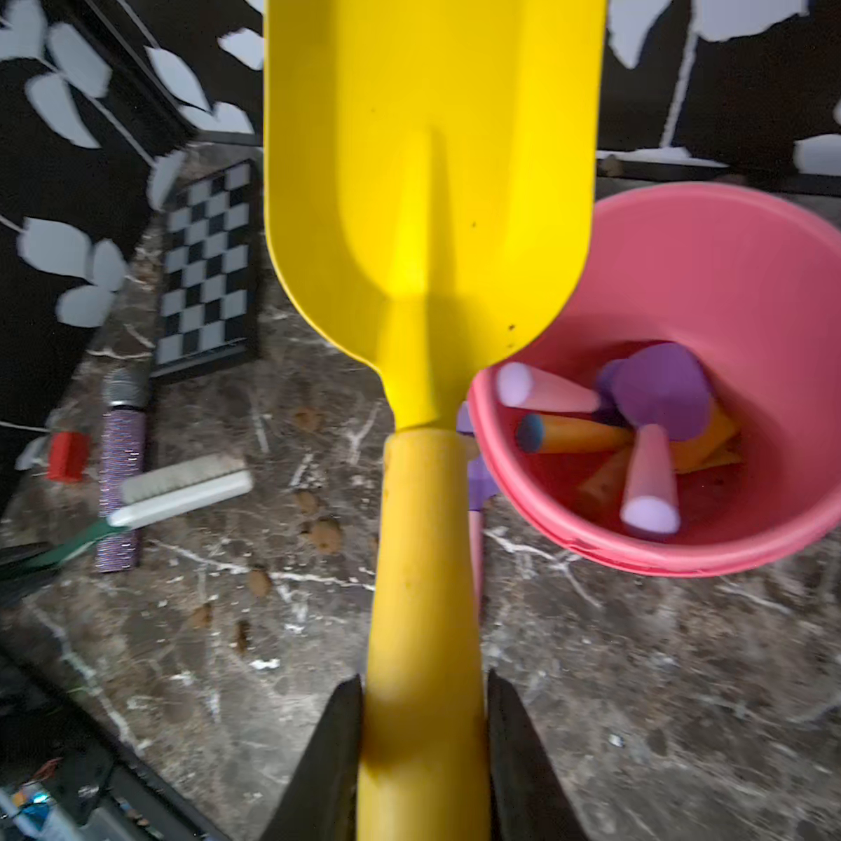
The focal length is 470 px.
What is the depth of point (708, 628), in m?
0.366
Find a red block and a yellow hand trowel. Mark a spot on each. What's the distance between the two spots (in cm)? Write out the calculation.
Red block: pixel (69, 448), depth ≈ 61.0 cm
Yellow hand trowel: pixel (429, 106), depth ≈ 11.5 cm
Difference across the image ≈ 46.0 cm
Depth difference = 61.0 - 11.5 = 49.5 cm
Total distance = √(difference across the image² + depth difference²) = √(46.0² + 49.5²) = 67.6 cm
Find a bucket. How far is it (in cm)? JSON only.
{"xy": [719, 270], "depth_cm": 30.8}
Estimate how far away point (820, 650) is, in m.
0.342
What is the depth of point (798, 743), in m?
0.332
